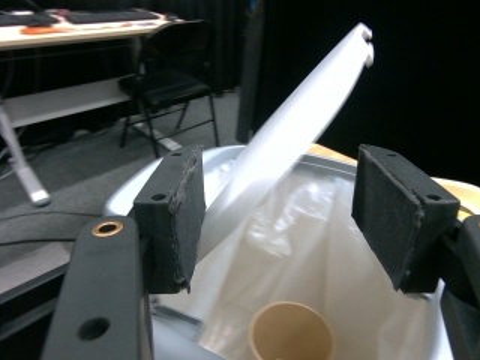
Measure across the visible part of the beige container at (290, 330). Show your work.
Physical size ~ 7.2 cm
Edge pixels: (249, 330), (330, 330)
Size in pixels = 330 - 249 = 81 px
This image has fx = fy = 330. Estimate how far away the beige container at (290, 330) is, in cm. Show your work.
Distance from the camera = focal length * physical size / size in pixels = 330 * 7.2 / 81 = 29.3 cm
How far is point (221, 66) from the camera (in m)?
2.706
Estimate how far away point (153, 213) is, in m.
0.074
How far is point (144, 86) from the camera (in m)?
1.745
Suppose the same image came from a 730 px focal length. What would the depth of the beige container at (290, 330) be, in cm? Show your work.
Distance from the camera = focal length * physical size / size in pixels = 730 * 7.2 / 81 = 64.9 cm
